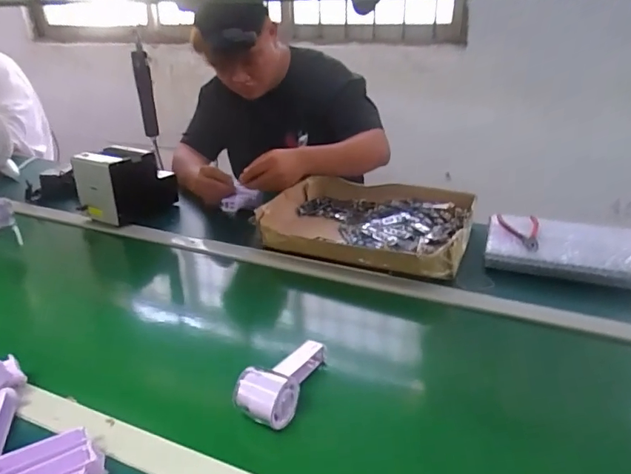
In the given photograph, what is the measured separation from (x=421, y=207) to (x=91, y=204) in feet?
2.38

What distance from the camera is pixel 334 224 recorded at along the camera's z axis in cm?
104.3

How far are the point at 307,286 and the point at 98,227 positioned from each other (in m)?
0.52

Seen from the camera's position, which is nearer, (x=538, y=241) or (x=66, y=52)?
(x=538, y=241)

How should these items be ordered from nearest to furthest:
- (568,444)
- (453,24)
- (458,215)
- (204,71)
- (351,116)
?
1. (568,444)
2. (458,215)
3. (351,116)
4. (453,24)
5. (204,71)

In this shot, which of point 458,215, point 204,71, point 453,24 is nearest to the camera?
point 458,215

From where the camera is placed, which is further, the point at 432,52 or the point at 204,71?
the point at 204,71

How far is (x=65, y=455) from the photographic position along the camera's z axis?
489 millimetres

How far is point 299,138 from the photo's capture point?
1.33m

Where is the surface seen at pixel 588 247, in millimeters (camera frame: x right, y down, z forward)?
(485, 19, 855)

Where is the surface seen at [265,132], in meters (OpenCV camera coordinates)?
(-0.139, -0.291, 1.337)

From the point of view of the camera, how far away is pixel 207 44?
112.6cm

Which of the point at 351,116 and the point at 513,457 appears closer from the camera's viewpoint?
the point at 513,457

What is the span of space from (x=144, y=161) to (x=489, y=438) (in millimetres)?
919

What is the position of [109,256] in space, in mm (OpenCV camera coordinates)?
(-484, 46, 1128)

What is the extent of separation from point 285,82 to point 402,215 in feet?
1.59

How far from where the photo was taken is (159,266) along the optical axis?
1.12 meters

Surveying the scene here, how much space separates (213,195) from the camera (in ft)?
3.66

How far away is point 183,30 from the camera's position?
2419mm

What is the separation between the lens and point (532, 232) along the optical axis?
89.6 centimetres

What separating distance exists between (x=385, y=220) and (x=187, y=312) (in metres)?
1.84

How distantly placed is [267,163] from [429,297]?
47.2 centimetres

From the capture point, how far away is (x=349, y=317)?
7.071 feet
